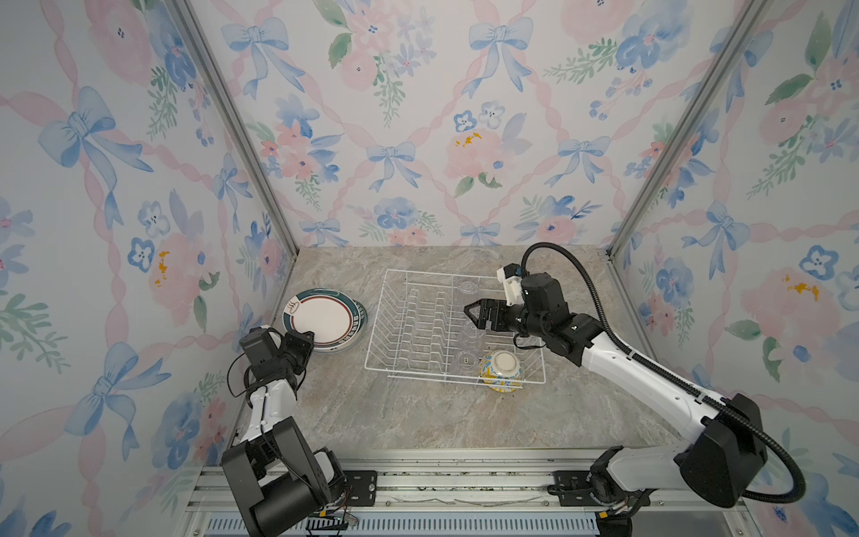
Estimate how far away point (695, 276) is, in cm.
88.0
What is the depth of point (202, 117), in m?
0.782
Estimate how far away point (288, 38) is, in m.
0.760
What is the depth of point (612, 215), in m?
1.138
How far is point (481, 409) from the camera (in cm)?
87.2
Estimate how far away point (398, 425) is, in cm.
84.7
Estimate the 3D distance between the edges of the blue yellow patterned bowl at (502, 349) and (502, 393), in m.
0.113
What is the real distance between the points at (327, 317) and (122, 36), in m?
0.680
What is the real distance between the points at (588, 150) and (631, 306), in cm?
53.7
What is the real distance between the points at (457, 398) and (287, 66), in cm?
92.7
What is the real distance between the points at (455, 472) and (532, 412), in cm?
24.5
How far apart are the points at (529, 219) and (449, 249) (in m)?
0.298
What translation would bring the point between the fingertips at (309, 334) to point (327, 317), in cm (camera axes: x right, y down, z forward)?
2.6, -3.9, 6.8
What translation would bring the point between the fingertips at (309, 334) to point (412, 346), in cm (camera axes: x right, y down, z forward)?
26.7, 4.7, 8.2
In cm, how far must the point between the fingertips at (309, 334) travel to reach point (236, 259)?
29.9
